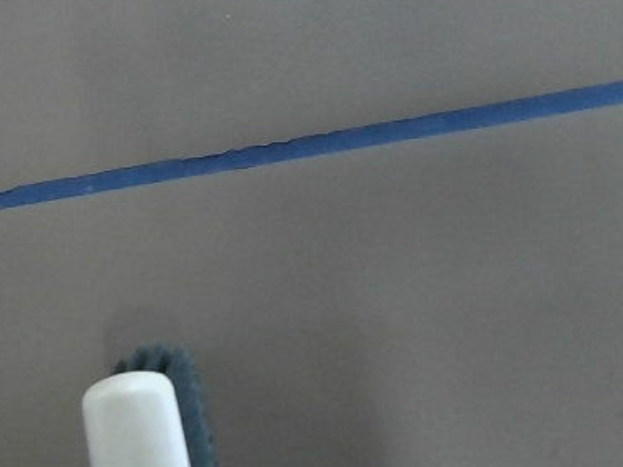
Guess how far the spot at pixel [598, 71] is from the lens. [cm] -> 35.8
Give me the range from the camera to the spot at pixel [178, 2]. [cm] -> 37.2
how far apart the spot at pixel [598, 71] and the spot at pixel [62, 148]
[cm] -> 25.7
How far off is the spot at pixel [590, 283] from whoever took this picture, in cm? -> 35.8
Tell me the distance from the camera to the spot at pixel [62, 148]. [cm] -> 37.6
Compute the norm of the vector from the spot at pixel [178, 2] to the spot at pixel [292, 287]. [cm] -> 15.0
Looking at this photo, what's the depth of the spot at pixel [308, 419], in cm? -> 36.6
